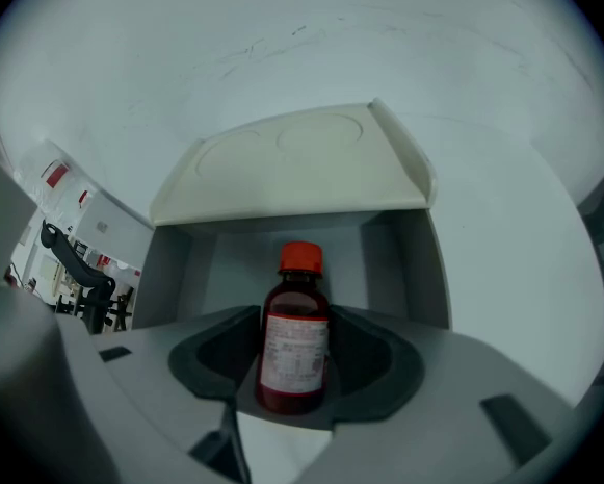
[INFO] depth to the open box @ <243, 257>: 155 mm
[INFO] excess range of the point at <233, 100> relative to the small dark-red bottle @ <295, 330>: 147 mm
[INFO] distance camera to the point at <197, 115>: 247 mm
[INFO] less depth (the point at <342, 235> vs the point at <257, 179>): the point at <257, 179>
